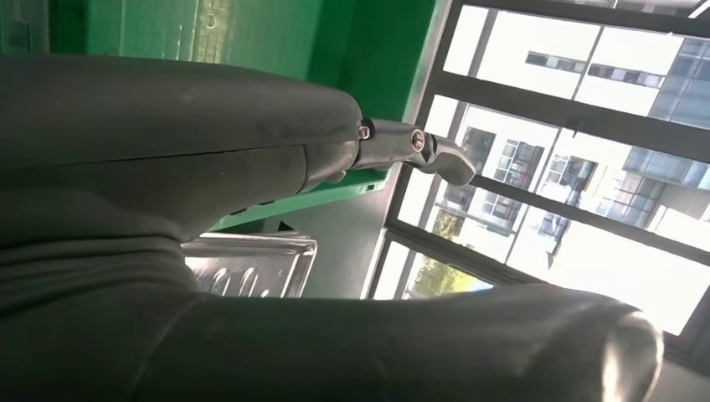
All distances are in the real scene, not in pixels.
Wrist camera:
Could you work out the distance between the point at (476, 97) and the point at (541, 153)?
Answer: That's roughly 20 inches.
quick check: the point at (383, 68) or the point at (553, 105) closer to cam?
Answer: The point at (383, 68) is nearer.
Who is nearer to the camera, the point at (396, 95) or the point at (476, 97)?
Answer: The point at (396, 95), I think.
Looking at this photo, what's the depth of the point at (541, 153)?
Answer: About 81 inches.
whats closer to the camera the point at (405, 44) or the point at (187, 53)
Answer: Going with the point at (187, 53).
